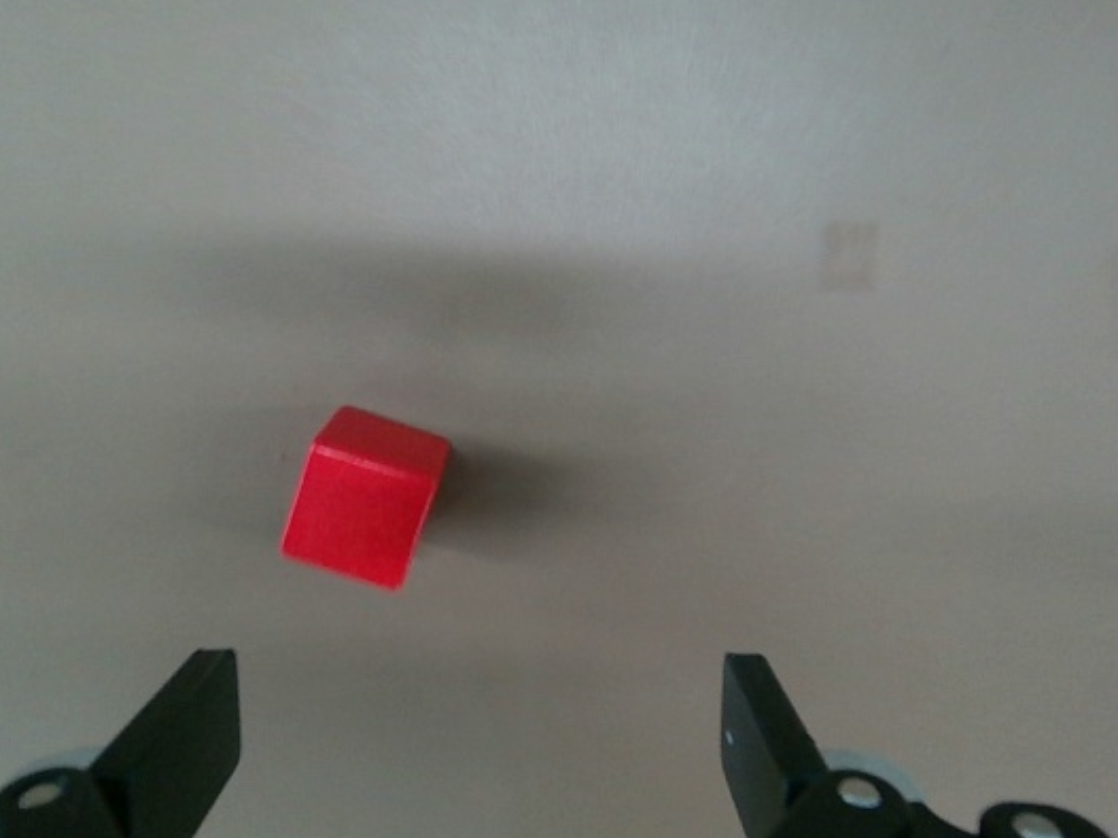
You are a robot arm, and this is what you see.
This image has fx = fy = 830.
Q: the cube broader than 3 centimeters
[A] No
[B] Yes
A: B
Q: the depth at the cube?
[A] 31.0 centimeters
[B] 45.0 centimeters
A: A
